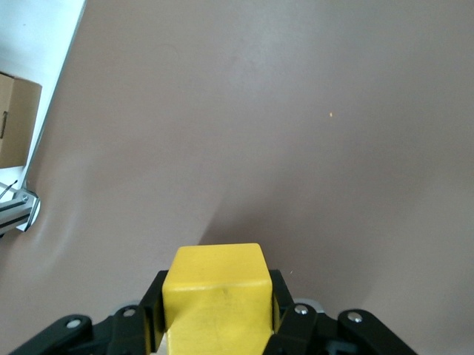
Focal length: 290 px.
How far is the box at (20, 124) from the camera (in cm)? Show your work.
Actual span ≈ 16.2 cm
Edges: (20, 78), (20, 165)
Span in the image = 165 − 78 = 87 px
Depth = focal length × actual span / span in the image = 290 × 16.2 / 87 = 54.0 cm
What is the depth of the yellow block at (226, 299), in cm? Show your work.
Actual span ≈ 4.8 cm
Edges: (163, 299), (271, 299)
Span in the image = 271 − 163 = 108 px
Depth = focal length × actual span / span in the image = 290 × 4.8 / 108 = 12.9 cm
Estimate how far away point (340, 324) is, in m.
0.112
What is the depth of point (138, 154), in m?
0.545
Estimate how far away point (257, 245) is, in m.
0.166
